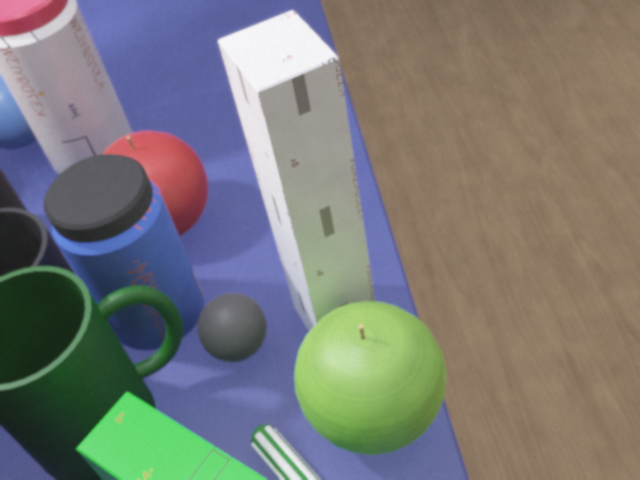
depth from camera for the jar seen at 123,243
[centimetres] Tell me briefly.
41.1cm, roughly.
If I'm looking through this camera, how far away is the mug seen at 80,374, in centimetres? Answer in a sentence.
It's about 37.3cm away.
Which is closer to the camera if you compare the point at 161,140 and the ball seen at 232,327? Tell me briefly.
Looks like the ball seen at 232,327.
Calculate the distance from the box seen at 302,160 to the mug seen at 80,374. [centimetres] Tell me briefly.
roughly 15.4cm
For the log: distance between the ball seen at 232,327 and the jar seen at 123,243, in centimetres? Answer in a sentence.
That's roughly 8.2cm.
